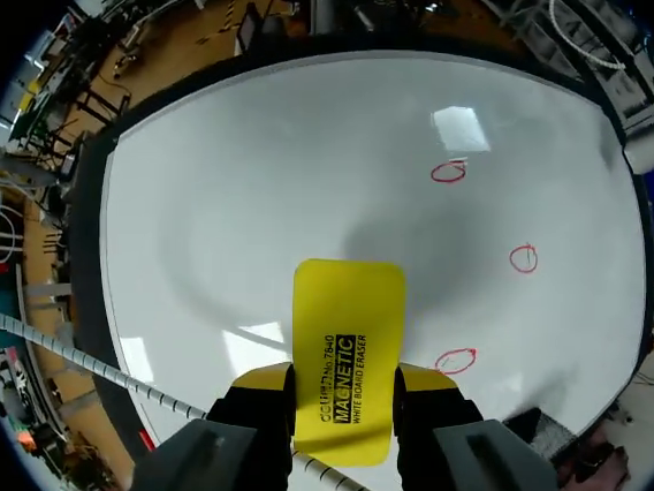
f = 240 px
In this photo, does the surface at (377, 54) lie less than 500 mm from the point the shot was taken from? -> Yes.
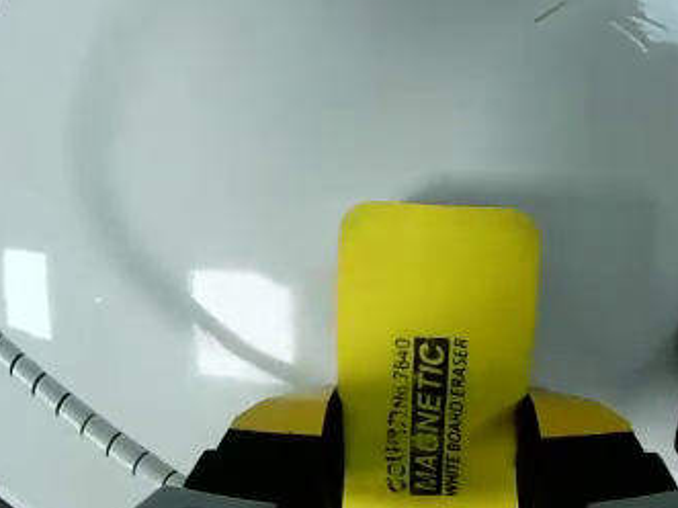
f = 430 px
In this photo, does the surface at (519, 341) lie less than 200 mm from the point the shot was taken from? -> Yes.
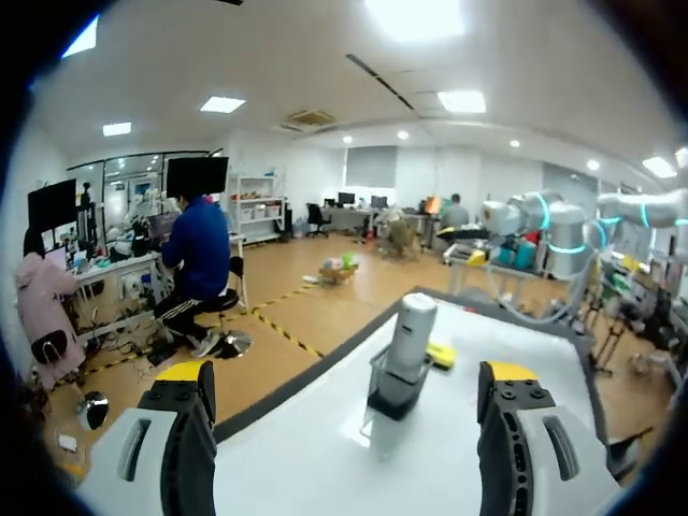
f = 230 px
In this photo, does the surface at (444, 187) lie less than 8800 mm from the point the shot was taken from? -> Yes.
